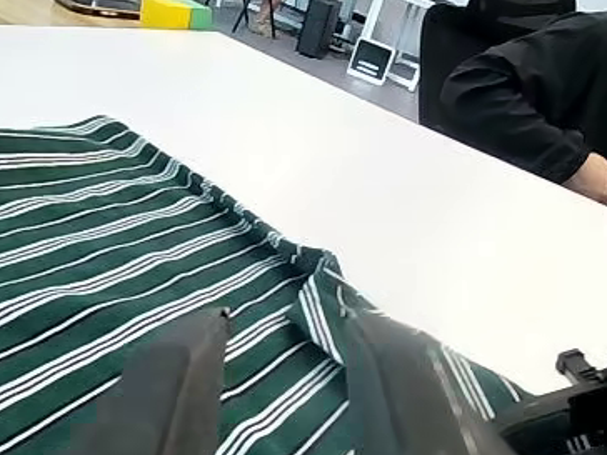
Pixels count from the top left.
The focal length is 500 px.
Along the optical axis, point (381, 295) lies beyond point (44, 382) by 135 mm.
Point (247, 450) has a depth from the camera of 179 mm.
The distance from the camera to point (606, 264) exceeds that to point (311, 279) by 202 mm.
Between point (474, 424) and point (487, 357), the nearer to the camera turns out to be point (474, 424).
